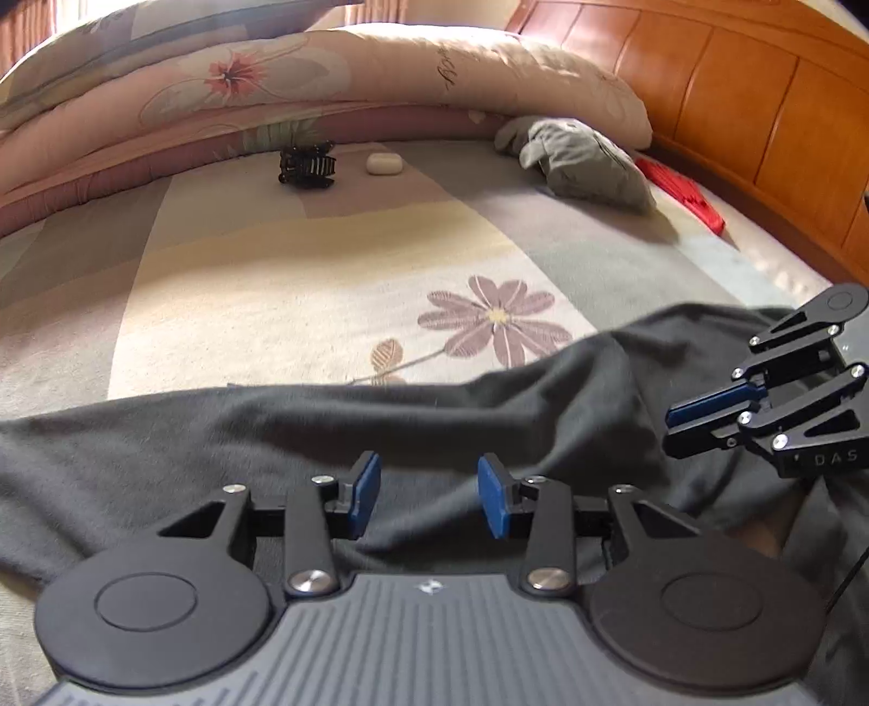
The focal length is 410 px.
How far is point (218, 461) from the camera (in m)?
0.180
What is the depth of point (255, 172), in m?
0.471
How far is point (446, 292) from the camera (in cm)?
30.8
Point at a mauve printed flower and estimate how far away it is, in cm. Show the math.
Pixel: (496, 320)
Edges: (438, 308), (571, 336)
Size in pixels = sqrt((571 - 438)^2 + (336 - 308)^2) = 136 px
Real size: about 10.1 cm
Depth = focal length * real size / size in pixels = 410 * 10.1 / 136 = 30.4 cm
